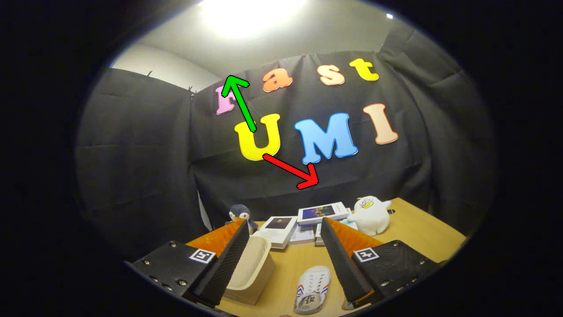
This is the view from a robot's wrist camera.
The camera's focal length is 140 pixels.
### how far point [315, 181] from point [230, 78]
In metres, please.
About 1.270 meters

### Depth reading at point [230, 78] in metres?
About 1.045 meters

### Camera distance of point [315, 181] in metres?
About 0.899 meters

